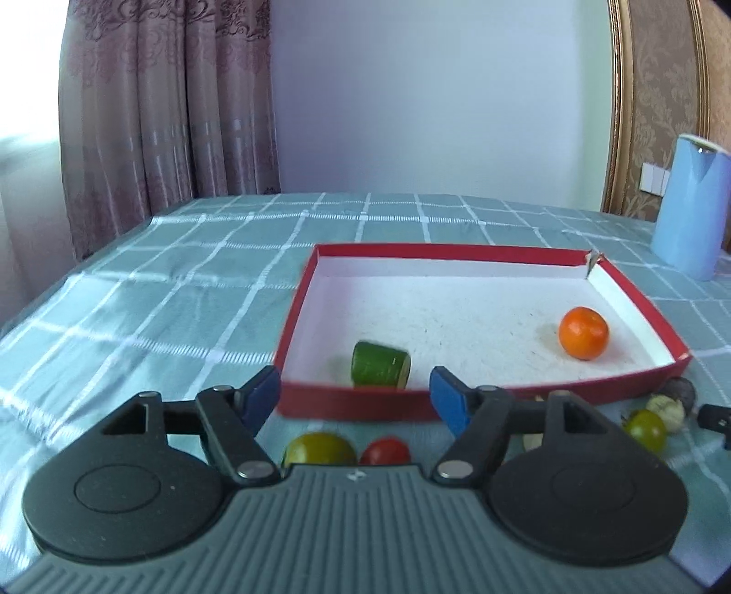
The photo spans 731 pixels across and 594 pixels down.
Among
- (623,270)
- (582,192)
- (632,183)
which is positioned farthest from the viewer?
(582,192)

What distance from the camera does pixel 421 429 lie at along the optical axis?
0.608ft

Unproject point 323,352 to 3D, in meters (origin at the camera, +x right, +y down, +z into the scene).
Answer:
(-0.025, 0.046, 0.246)

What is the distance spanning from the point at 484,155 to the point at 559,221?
1.916 feet

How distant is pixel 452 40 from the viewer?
0.868 meters

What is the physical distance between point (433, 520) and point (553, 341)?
25.3cm

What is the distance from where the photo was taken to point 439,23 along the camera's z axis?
0.848 m

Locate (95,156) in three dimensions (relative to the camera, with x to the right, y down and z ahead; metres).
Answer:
(-0.672, -0.343, 0.636)

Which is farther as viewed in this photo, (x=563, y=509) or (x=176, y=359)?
(x=176, y=359)

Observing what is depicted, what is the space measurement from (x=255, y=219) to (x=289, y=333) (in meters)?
0.349

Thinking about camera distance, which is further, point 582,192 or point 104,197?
point 582,192

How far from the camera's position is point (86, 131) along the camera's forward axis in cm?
57.1

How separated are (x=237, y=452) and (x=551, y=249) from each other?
0.366 meters

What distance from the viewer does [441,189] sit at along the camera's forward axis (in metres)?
1.136

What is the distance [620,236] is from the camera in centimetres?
49.5

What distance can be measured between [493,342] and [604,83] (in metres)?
1.056

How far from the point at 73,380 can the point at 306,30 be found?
1.304 m

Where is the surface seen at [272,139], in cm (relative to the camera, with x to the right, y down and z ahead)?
(-33.8, -60.1, 124.1)

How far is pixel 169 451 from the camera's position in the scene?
0.060 m

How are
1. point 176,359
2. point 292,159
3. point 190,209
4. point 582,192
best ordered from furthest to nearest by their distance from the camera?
1. point 292,159
2. point 582,192
3. point 190,209
4. point 176,359

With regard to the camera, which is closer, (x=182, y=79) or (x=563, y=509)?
(x=563, y=509)

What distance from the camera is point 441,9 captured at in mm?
819

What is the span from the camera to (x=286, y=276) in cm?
35.1
